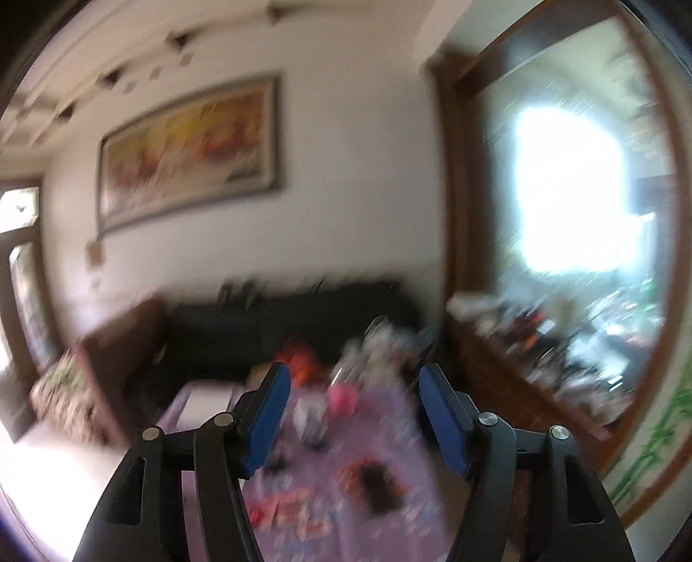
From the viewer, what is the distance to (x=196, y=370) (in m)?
1.636

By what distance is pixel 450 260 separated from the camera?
1671mm

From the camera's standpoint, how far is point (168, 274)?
179.5 cm

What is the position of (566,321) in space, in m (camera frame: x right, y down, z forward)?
(0.889, 0.104, 0.840)

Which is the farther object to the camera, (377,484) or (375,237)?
(375,237)

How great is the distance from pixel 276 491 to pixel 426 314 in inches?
68.71

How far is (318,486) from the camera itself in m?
0.550

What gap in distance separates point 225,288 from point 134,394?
101.9 centimetres

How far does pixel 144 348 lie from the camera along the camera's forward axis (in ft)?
4.770

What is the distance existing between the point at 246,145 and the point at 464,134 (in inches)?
58.47

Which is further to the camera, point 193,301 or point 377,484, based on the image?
point 193,301

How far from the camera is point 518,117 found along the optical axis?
40.78 inches

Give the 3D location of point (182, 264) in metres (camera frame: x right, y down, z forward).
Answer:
(-1.344, -0.253, 1.788)

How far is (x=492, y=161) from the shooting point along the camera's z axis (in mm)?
1385

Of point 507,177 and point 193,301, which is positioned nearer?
point 507,177

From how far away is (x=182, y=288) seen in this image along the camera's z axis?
1837 millimetres

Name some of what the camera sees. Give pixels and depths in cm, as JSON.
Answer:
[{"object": "dark packet", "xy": [381, 484], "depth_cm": 54.2}, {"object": "purple cloth", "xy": [402, 432], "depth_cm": 71.0}]

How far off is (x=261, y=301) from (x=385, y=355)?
0.945m
